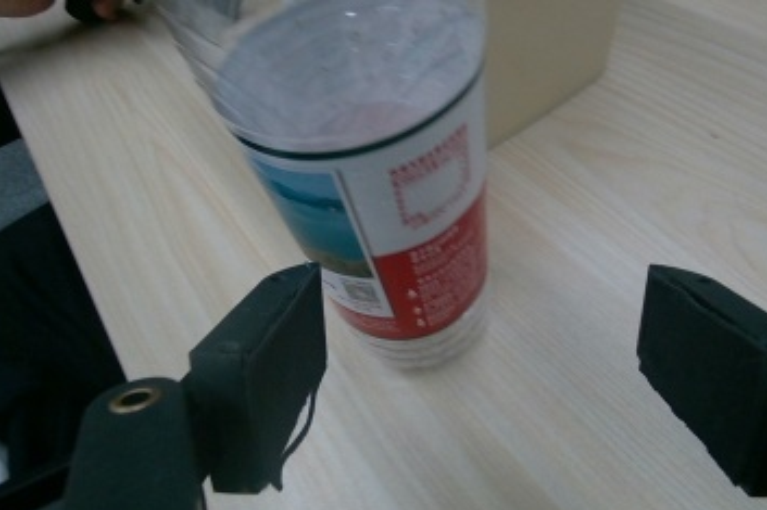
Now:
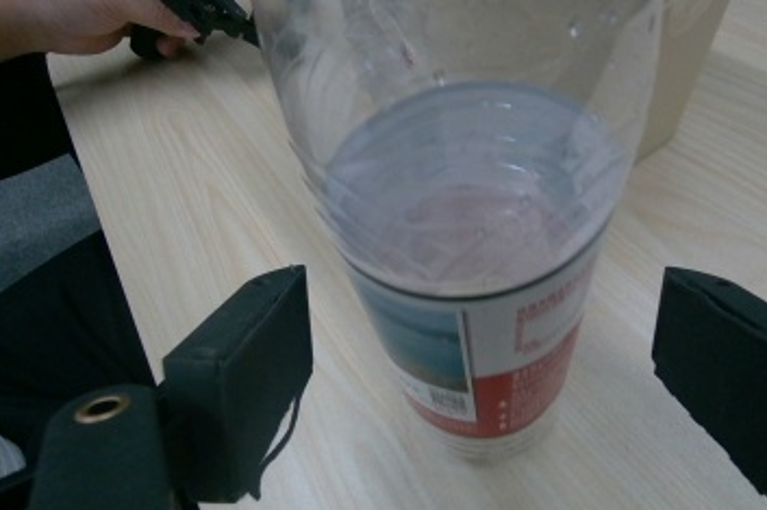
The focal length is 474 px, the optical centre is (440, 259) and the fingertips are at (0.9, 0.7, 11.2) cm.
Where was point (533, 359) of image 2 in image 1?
[427, 237]
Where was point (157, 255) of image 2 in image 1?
[103, 210]
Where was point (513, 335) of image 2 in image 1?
[395, 202]
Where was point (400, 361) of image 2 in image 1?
[309, 251]
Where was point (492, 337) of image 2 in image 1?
[374, 204]
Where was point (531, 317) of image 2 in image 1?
[406, 182]
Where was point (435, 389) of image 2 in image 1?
[346, 279]
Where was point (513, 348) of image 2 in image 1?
[400, 219]
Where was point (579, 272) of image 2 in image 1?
[447, 138]
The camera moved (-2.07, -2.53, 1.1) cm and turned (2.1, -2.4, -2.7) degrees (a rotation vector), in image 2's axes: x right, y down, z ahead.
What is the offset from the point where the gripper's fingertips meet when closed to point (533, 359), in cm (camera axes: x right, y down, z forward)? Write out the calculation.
Same point in image 1: (427, 237)
Lens distortion: small
Corrected for the turn = (427, 237) rotated by (-2.1, 2.4, 2.7) degrees = (447, 254)
Shift in y = 254 − 359 = -105 px
Pixels from centre = 254 − 259 = -5 px
Depth = (focal length × move down − pixels from centre × move ahead) / shift = (474 × (-2.53) − (-5) × 1.1) / (-105) = (-1199.22 − (-5.5)) / (-105) = -1193.72 / (-105) = 11.4 cm
Right of the camera = (x − centre x) × depth / focal length = (533 − 440) × 11.4 / 474 = 2.2 cm
Down from the camera = (y − centre y) × depth / focal length = (359 − 259) × 11.4 / 474 = 2.4 cm
From the fingertips = (right, down, depth) − fingertips = (2.2, 2.4, 11.4) − (0.9, 0.7, 11.2) = (1.3, 1.7, 0.2) cm
Would closing now pinch that exact spot? maybe
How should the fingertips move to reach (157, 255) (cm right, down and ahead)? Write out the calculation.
Same point in image 1: (103, 210)
Lens distortion: small
Corrected for the turn = (103, 210) rotated by (-2.1, 2.4, 2.7) degrees = (135, 214)
Shift in y = 214 − 255 = -41 px
Pixels from centre = 214 − 259 = -45 px
Depth = (focal length × move down − pixels from centre × move ahead) / shift = (474 × (-2.53) − (-45) × 1.1) / (-41) = (-1199.22 − (-49.5)) / (-41) = -1149.72 / (-41) = 28.0 cm
Right of the camera = (x − centre x) × depth / focal length = (157 − 440) × 28.0 / 474 = -16.7 cm
Down from the camera = (y − centre y) × depth / focal length = (255 − 259) × 28.0 / 474 = -0.2 cm
From the fingertips = (right, down, depth) − fingertips = (-16.7, -0.2, 28.0) − (0.9, 0.7, 11.2) = (-17.6, -0.9, 16.8) cm
Would closing now pinch that exact spot? no
